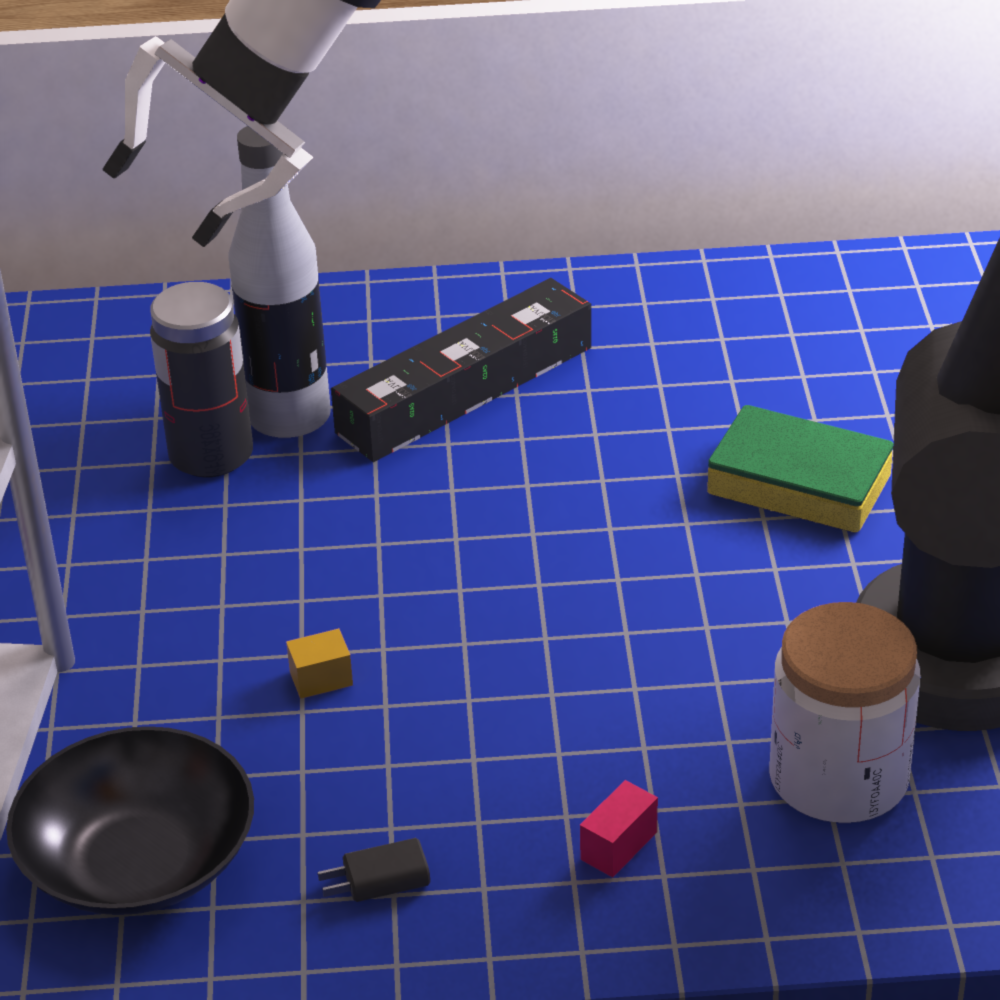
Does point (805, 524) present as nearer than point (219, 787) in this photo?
No

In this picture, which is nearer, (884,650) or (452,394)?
(884,650)

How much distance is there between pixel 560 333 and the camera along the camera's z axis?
1.81 m

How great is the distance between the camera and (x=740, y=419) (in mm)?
1720

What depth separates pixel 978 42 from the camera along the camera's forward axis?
6.275 feet

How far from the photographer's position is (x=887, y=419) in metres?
1.76

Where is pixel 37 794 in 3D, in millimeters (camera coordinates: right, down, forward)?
(-273, 174, 1464)

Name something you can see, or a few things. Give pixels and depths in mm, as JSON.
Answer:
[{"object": "jar", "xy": [844, 712], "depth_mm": 1405}]

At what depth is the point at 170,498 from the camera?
5.641ft

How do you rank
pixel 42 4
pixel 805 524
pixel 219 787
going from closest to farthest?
pixel 219 787
pixel 805 524
pixel 42 4

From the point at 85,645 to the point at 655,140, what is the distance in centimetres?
64.2

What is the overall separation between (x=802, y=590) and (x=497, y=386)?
11.61 inches

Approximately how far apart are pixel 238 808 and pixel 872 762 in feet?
1.21

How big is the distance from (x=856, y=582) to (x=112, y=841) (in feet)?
1.68

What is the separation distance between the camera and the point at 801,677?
4.616ft

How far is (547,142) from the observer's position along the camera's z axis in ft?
6.38

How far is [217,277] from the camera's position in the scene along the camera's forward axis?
200.4 centimetres

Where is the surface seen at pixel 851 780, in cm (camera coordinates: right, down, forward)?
(20.3, 16.2, 143.5)
